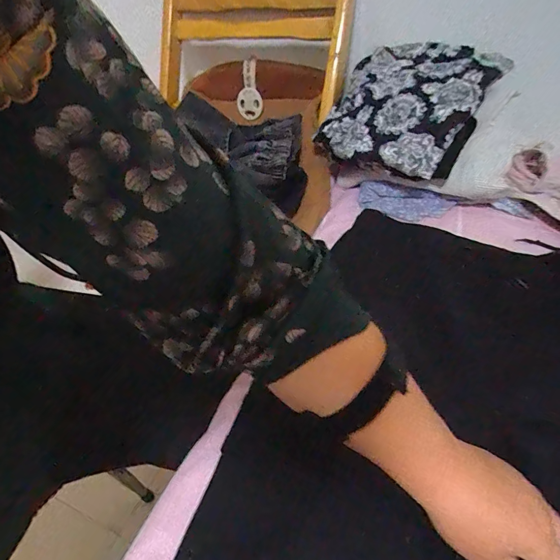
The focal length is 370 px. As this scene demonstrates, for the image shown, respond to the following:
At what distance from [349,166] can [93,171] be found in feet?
1.758

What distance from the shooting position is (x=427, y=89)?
589 millimetres

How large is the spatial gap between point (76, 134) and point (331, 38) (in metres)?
0.650

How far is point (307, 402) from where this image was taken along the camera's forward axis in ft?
0.749

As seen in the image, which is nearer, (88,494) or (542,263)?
(542,263)

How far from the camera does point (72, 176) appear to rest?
145mm

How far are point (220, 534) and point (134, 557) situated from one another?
0.069 meters

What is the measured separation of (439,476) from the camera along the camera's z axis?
23.8cm

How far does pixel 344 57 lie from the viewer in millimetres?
655

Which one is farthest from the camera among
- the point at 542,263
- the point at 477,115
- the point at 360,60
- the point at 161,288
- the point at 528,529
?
the point at 360,60

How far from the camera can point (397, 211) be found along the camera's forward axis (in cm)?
61.0

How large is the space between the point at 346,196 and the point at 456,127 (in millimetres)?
216

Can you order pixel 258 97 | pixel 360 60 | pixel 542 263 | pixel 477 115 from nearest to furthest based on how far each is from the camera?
pixel 542 263, pixel 477 115, pixel 360 60, pixel 258 97

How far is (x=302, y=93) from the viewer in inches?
30.36

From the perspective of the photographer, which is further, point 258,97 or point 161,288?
point 258,97

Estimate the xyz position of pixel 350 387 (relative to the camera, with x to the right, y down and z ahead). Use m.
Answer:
(0.041, 0.062, 0.214)

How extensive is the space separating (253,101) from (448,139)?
46.0 centimetres

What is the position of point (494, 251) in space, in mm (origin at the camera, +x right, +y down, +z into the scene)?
(300, -39, 518)

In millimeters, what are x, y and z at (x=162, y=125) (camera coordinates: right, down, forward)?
(-51, -67, 161)

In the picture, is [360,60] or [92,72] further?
[360,60]

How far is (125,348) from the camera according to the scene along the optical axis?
1.728ft

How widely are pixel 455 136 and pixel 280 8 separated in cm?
44.8

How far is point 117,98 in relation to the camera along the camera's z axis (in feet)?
0.478
